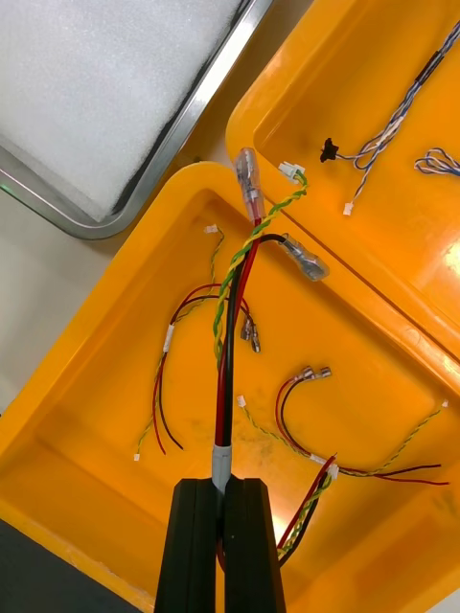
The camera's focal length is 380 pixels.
Length of the straight line joining the surface at x=328, y=206 and the surface at x=17, y=279?
(a) 0.136 meters (b) 0.250 meters
Answer: b
What is the depth value of the surface at x=175, y=44?
(a) 0.247 meters (b) 0.118 meters
Answer: a
How far away does the surface at x=124, y=221 sit from the point where this was shot?
(a) 0.370 meters (b) 0.257 meters
Answer: b
Can you measure the surface at x=175, y=44 to the surface at x=154, y=407?
(a) 0.552 meters (b) 0.790 meters (c) 0.270 meters (d) 0.386 meters
Answer: c
